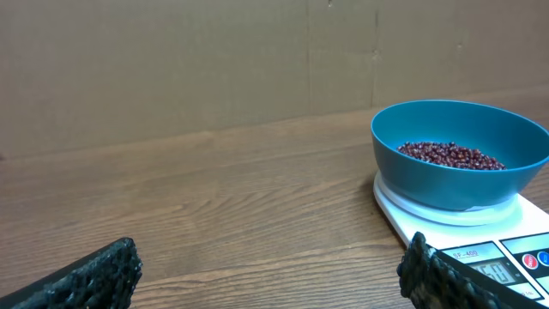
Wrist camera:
the spot at (437, 203) depth value: 27 cm
the plain brown wall located at (172, 69) depth value: 54 cm
the spot at (319, 275) depth value: 28 cm
the spot at (532, 103) depth value: 57 cm
the spot at (442, 205) depth value: 27 cm
the spot at (458, 38) depth value: 60 cm
